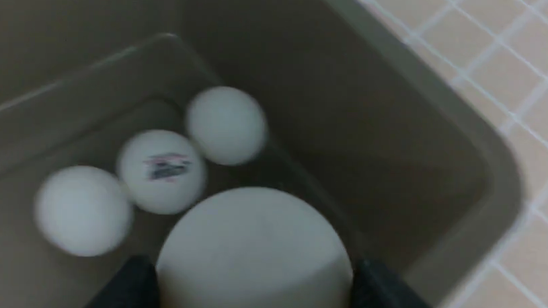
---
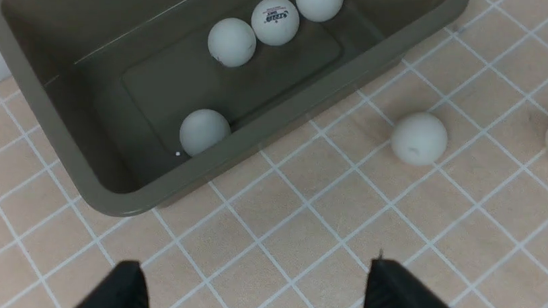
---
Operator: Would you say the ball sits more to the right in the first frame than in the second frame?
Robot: no
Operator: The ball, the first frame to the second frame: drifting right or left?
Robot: right
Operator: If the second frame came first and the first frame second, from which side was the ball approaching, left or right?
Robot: right
